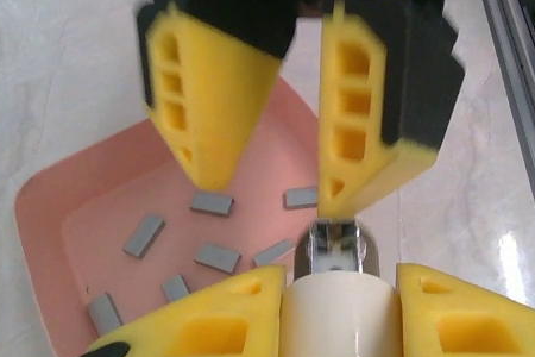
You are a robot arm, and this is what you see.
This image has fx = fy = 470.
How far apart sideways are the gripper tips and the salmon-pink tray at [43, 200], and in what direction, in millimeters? To be in line with the salmon-pink tray at [43, 200], the fingertips should slide 183 mm to the left.
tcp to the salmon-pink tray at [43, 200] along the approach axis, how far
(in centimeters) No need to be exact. The along-axis distance from the fingertips to the salmon-pink tray at [43, 200] works out to 17 cm.
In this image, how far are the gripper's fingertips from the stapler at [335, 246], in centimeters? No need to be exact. The Euclidean distance from the gripper fingertips to the stapler at [335, 246] is 1 cm.
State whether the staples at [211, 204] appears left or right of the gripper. Relative to my fingers, the staples at [211, 204] is on my left.
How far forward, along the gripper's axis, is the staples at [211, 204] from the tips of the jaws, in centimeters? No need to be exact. To be level with the staples at [211, 204], the gripper must still advance 18 cm.
